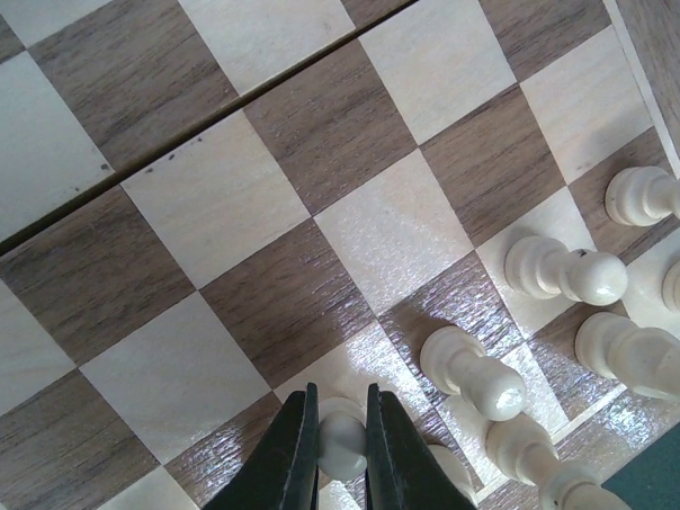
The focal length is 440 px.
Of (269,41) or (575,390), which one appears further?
(575,390)

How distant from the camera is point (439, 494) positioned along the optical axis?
5.3 cm

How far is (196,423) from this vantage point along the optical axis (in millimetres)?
102

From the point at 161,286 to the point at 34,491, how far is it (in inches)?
2.11

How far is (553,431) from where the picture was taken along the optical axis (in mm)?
123

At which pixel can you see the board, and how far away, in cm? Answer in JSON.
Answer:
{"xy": [205, 203], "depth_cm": 9.7}

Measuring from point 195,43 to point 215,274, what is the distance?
4.9 centimetres

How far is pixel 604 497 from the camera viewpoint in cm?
9.0

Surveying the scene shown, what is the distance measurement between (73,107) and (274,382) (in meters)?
0.073

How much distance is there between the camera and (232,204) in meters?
0.098

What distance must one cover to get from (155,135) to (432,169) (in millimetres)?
63

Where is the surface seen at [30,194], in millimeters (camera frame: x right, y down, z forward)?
(-63, -12, 90)

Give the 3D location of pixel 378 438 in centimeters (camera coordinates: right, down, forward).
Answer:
(0.6, 2.9, 6.9)

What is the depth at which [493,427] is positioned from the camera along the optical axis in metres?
0.118

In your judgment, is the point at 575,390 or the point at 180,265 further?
the point at 575,390

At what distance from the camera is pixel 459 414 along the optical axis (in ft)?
0.381

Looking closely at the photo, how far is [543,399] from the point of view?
0.397 ft
